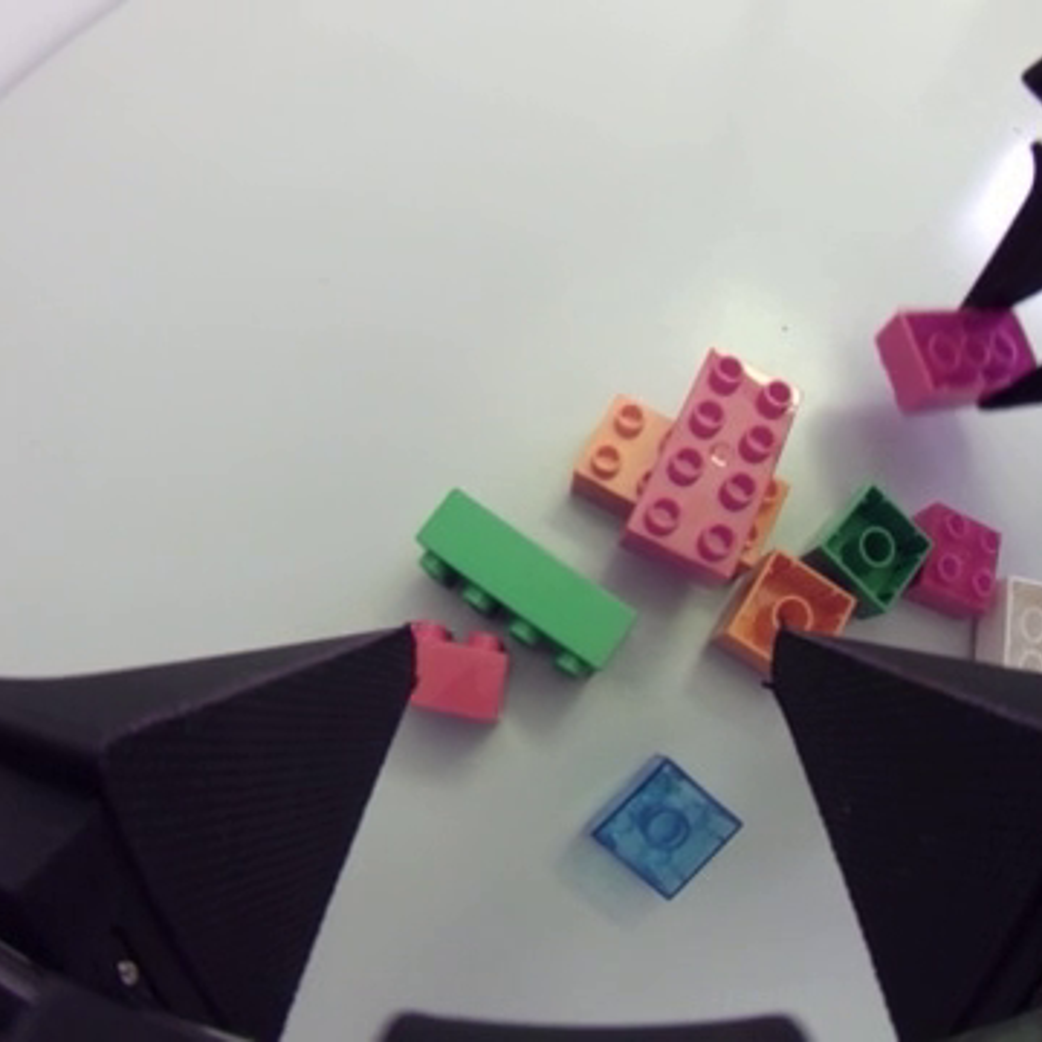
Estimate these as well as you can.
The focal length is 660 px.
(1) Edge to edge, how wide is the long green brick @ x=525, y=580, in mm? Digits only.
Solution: 21
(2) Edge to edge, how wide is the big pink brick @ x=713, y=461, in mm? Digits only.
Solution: 32
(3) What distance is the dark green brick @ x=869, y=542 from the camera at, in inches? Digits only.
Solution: 8.0
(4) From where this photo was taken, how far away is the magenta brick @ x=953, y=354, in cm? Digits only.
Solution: 19.7
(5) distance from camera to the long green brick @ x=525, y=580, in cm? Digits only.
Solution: 17.6
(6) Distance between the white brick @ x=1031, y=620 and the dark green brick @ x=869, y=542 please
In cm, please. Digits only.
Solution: 7.2
